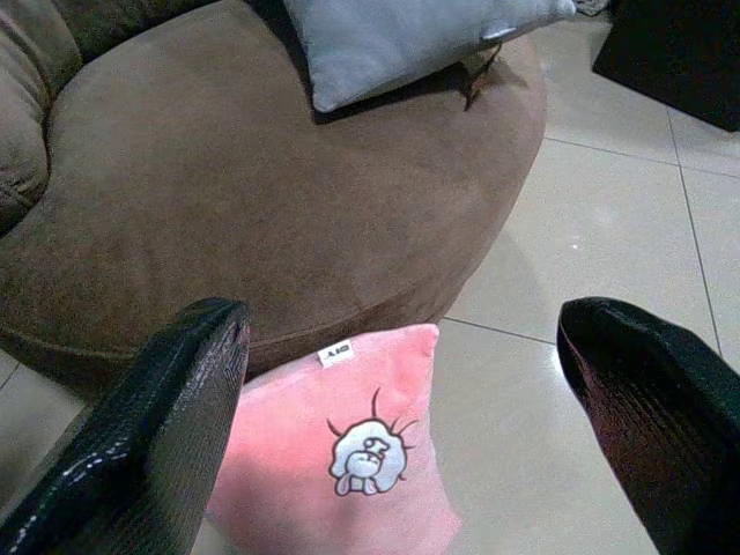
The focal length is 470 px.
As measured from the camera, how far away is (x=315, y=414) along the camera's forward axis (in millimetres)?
395

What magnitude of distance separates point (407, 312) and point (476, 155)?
18.4cm

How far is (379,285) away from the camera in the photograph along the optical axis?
0.435 meters

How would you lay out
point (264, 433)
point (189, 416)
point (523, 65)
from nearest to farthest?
1. point (189, 416)
2. point (264, 433)
3. point (523, 65)

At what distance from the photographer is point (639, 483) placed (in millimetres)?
79

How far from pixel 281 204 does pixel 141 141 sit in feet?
0.564

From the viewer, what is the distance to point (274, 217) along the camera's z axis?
42.1 cm

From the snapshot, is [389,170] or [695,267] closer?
[389,170]

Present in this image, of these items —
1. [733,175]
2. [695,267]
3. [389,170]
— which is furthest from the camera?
[733,175]

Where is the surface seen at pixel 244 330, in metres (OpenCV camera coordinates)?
(-0.027, 0.013, 0.103)

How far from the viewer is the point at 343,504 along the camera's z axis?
16.32 inches

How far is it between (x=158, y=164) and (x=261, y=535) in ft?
1.171

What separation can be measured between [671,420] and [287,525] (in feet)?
1.359

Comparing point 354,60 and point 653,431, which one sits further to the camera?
point 354,60

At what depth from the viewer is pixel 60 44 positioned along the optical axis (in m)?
0.543

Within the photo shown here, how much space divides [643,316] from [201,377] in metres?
0.074

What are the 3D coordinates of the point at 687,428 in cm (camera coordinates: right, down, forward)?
(4.5, 2.2, 6.6)

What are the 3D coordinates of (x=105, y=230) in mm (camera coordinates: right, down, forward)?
(-231, -36, 416)

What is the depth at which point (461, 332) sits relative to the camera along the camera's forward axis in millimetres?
836

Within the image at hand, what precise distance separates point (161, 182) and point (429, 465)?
380mm

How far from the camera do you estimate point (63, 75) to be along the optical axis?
0.552 metres

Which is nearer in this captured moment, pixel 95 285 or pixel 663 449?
pixel 663 449

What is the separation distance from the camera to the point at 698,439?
0.064 metres
